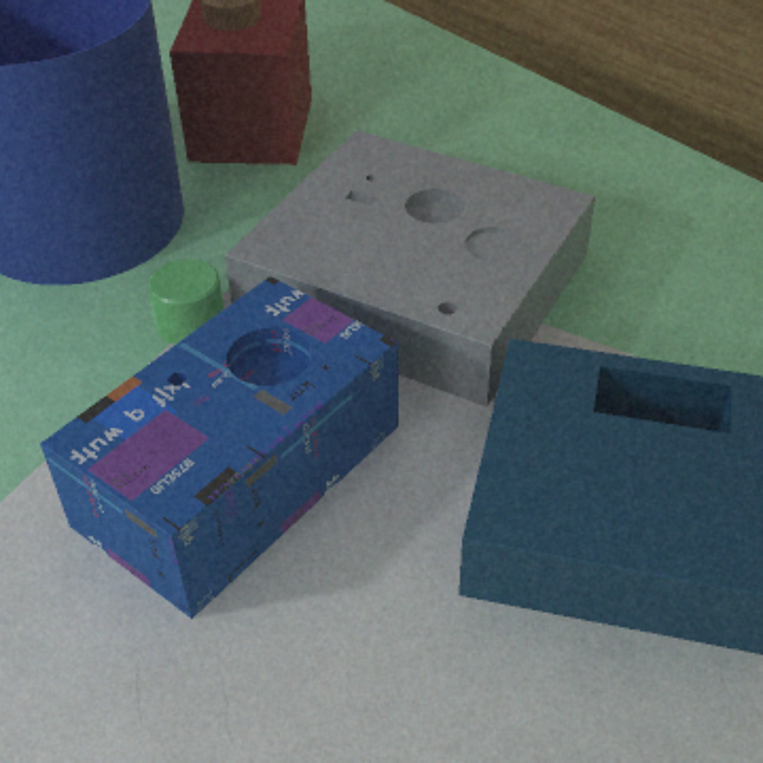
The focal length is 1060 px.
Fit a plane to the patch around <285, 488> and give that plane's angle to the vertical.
0°

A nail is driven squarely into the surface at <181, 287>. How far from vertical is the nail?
0°

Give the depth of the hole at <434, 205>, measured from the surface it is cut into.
0.3 in

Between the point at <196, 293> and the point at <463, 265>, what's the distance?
5.0 in

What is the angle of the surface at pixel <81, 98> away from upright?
1°

